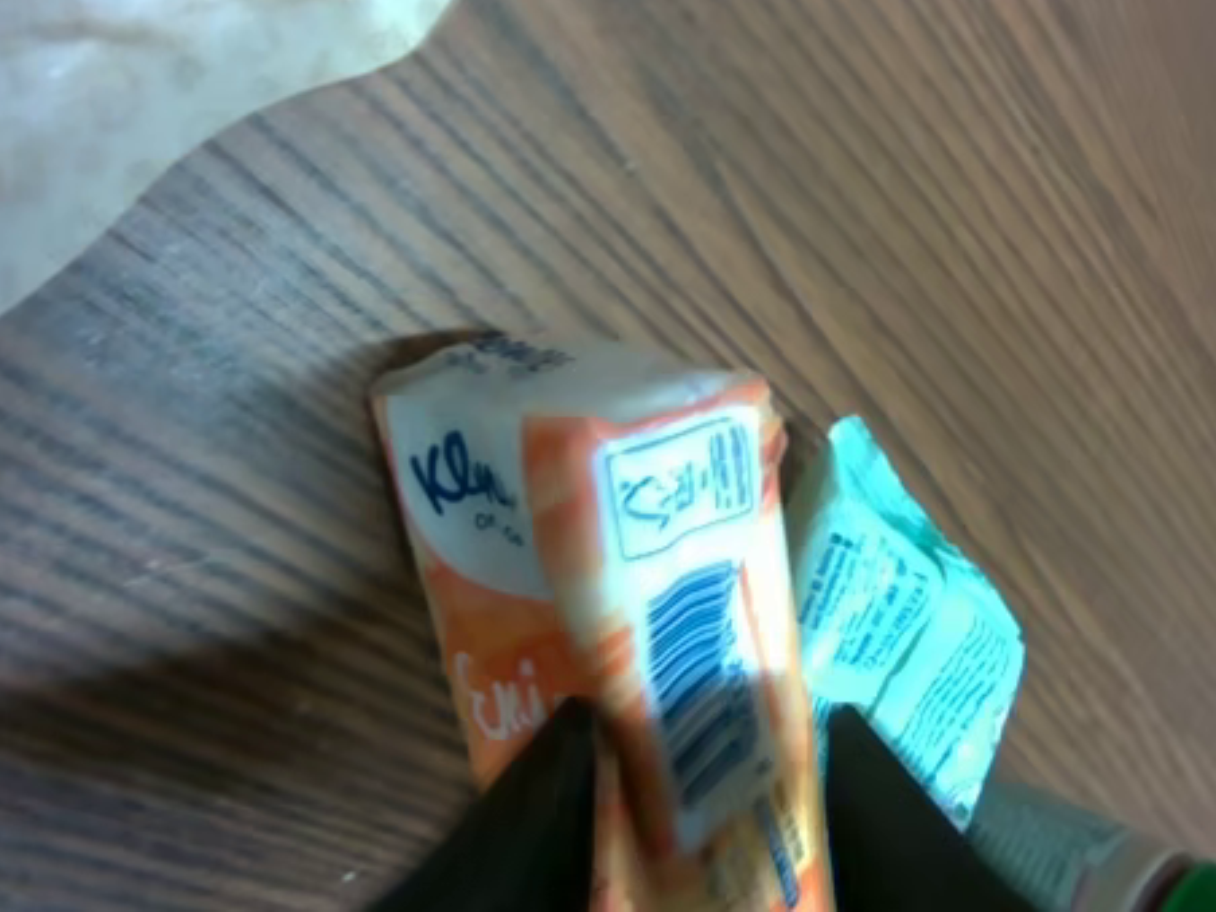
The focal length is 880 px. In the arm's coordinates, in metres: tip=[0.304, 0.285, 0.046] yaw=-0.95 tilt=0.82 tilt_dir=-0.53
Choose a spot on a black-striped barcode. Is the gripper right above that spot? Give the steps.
Black-striped barcode: at (706, 668)
Spot straight below the gripper: (716, 745)
Gap right in the picture ≈ -0.005 m
Gap up in the picture ≈ 0.011 m
Picture right, in the arm's axes = (cos(yaw), sin(yaw)) = (cos(-0.95), sin(-0.95)) = (0.582, -0.813)
Picture up, in the arm's axes = (-sin(yaw), cos(yaw)) = (0.813, 0.582)
Move = gap right × picture right + gap up × picture up = -0.005 × (0.582, -0.813) + 0.011 × (0.813, 0.582) = (0.006, 0.010) m
Target = tip + move = (0.304, 0.285) + (0.006, 0.010) = (0.310, 0.295) m
Length of the move = √(0.006² + 0.010²) = 0.012 m
Lined up (within 0.02 m)? 0.012 < 0.02, so yes
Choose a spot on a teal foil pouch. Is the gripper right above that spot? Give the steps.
Teal foil pouch: at (902, 620)
Spot straight below the gripper: (716, 745)
Gap right in the picture ≈ 0.067 m
Gap up in the picture ≈ -0.008 m, after correcting for the viewing angle (in raw pixels, the point is above the landing spot)
Picture right, in the arm's axes = (cos(yaw), sin(yaw)) = (cos(-0.95), sin(-0.95)) = (0.582, -0.813)
Picture up, in the arm's axes = (-sin(yaw), cos(yaw)) = (0.813, 0.582)
Move = gap right × picture right + gap up × picture up = 0.067 × (0.582, -0.813) + (-0.008) × (0.813, 0.582) = (0.032, -0.059) m
Target = tip + move = (0.304, 0.285) + (0.032, -0.059) = (0.336, 0.226) m
Length of the move = √(0.032² + (-0.059)²) = 0.067 m
Lined up (within 0.02 m)? 0.067 ≥ 0.02, so no
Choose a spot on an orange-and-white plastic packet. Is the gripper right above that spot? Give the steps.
Orange-and-white plastic packet: at (649, 563)
Spot straight below the gripper: (716, 745)
Gap right in the picture ≈ -0.011 m
Gap up in the picture ≈ 0.023 m
Picture right, in the arm's axes = (cos(yaw), sin(yaw)) = (cos(-0.95), sin(-0.95)) = (0.582, -0.813)
Picture up, in the arm's axes = (-sin(yaw), cos(yaw)) = (0.813, 0.582)
Move = gap right × picture right + gap up × picture up = -0.011 × (0.582, -0.813) + 0.023 × (0.813, 0.582) = (0.012, 0.022) m
Target = tip + move = (0.304, 0.285) + (0.012, 0.022) = (0.316, 0.307) m
Length of the move = √(0.012² + 0.022²) = 0.025 m
Lined up (within 0.02 m)? 0.025 ≥ 0.02, so no
